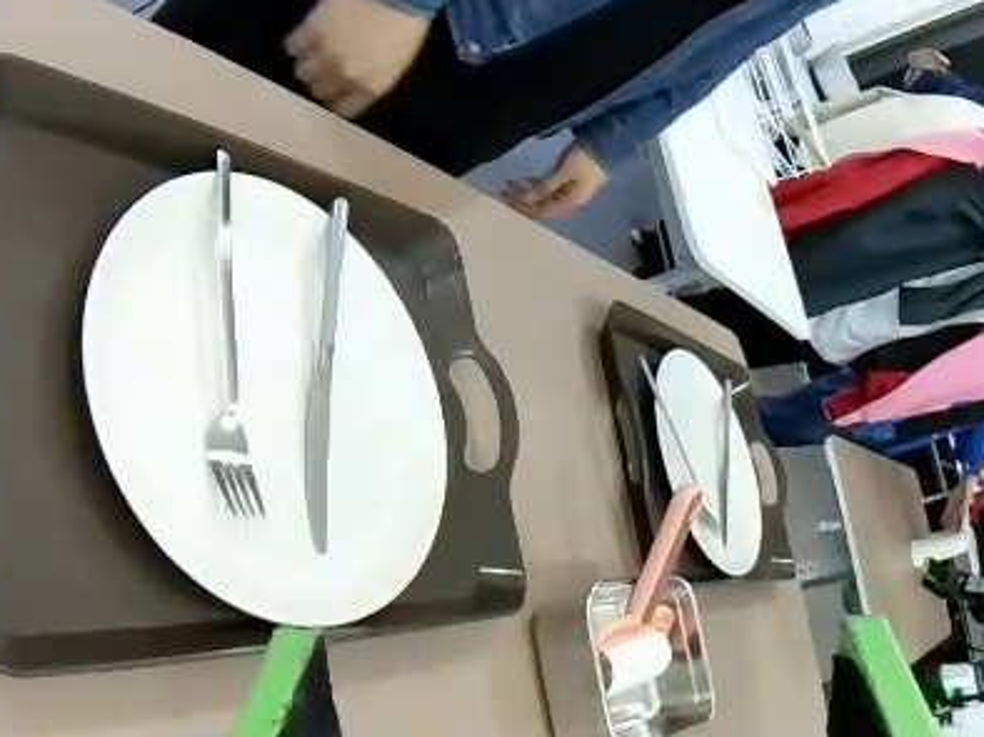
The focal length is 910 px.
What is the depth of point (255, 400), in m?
0.467
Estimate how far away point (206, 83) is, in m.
0.513
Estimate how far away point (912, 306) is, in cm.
195.1
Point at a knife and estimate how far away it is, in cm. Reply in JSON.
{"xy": [318, 398], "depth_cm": 50.1}
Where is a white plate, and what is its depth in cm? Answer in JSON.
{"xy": [690, 390], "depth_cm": 100.4}
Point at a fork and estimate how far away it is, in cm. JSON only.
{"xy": [231, 468], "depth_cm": 43.4}
